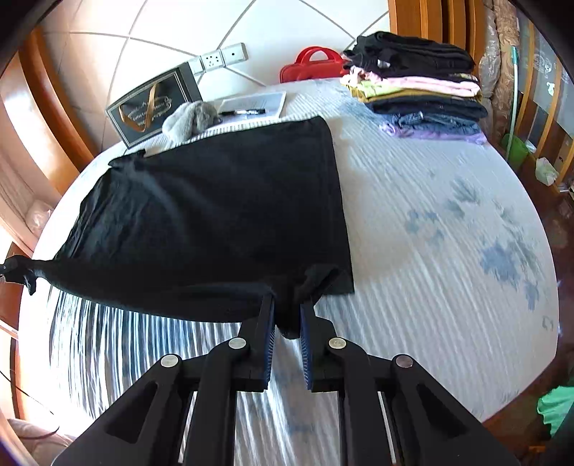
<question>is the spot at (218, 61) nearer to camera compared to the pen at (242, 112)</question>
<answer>no</answer>
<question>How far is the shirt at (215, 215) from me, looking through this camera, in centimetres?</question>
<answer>28.3</answer>
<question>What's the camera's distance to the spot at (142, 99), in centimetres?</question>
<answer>42.6</answer>
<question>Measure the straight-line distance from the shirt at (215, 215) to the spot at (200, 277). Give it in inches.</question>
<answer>3.5</answer>
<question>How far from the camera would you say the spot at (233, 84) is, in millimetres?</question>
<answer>713</answer>
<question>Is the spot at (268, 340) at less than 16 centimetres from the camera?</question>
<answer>yes</answer>
